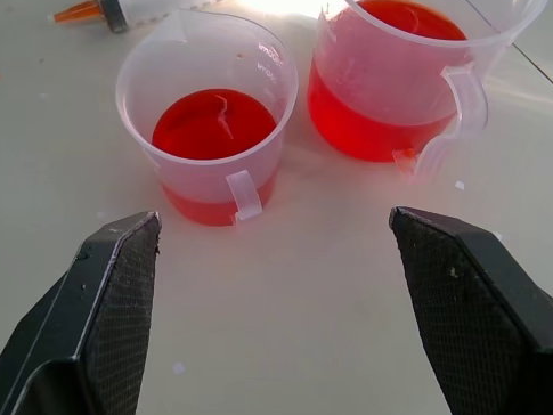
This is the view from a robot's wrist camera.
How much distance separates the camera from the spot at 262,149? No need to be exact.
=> Roughly 18 centimetres from the viewpoint.
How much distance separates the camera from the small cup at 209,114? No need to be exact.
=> Roughly 23 centimetres from the viewpoint.
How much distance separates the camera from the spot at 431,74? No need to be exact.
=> Roughly 20 centimetres from the viewpoint.
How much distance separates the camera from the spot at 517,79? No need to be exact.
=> Roughly 30 centimetres from the viewpoint.
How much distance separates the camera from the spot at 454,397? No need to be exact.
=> Roughly 8 centimetres from the viewpoint.
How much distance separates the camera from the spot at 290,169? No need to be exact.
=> Roughly 27 centimetres from the viewpoint.
